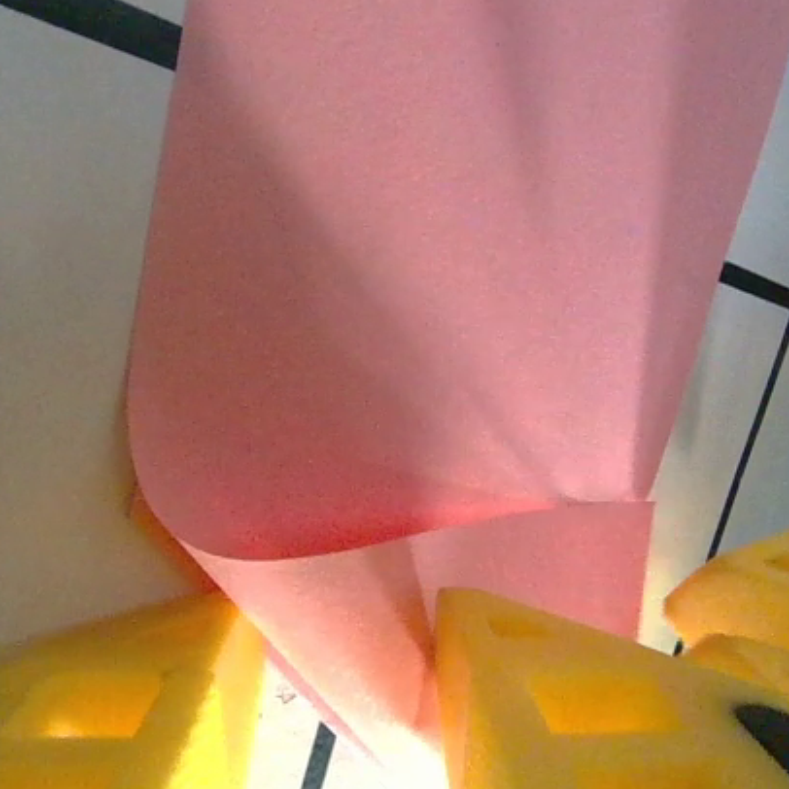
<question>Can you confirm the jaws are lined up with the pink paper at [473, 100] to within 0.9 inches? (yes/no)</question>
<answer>No.</answer>
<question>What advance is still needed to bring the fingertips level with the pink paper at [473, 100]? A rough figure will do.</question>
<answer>Something like 3 centimetres.</answer>
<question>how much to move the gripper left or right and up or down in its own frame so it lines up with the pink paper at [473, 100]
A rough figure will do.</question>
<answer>Move the gripper 2 centimetres to the right and 6 centimetres up.</answer>
